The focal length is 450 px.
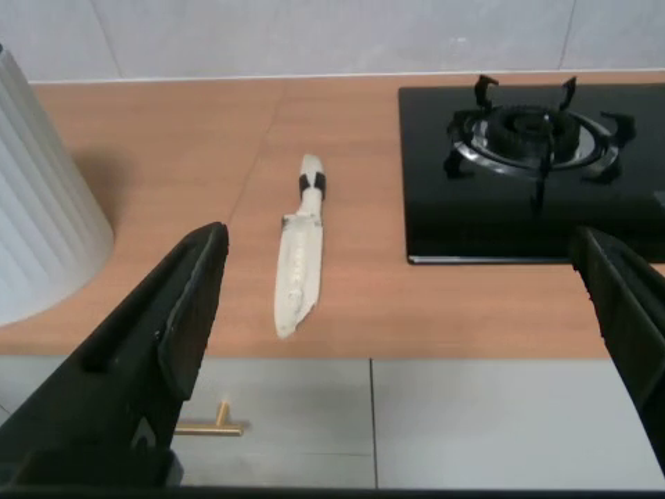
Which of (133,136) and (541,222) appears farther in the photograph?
(133,136)

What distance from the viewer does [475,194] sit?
0.47m

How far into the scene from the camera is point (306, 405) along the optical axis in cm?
46.9

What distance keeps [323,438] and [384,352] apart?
9.10 inches

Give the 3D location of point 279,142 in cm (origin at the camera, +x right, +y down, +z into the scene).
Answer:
(-6.6, -13.6, 58.6)

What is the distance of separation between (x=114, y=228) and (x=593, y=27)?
76.8 cm

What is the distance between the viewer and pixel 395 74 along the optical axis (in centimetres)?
78.2

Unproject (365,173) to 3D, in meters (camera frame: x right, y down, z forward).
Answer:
(0.038, -0.085, 0.514)

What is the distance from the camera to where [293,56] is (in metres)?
0.79

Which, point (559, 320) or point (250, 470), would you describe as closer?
point (559, 320)

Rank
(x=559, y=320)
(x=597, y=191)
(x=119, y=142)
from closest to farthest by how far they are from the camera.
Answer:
(x=559, y=320) < (x=597, y=191) < (x=119, y=142)

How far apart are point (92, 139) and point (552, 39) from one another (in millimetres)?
722

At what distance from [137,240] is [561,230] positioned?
415mm

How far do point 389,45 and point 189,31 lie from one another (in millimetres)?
338

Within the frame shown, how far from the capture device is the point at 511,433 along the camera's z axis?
1.528 feet

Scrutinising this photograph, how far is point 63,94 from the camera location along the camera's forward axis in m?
0.76

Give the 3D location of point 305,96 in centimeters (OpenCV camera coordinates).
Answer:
(-3.8, -22.6, 67.5)

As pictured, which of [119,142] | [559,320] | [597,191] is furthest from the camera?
[119,142]

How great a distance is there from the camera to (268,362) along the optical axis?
1.349 feet

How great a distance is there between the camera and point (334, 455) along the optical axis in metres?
0.55

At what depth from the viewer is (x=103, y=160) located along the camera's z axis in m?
0.59

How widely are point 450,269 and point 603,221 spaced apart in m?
0.17

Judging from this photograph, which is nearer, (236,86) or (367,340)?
(367,340)
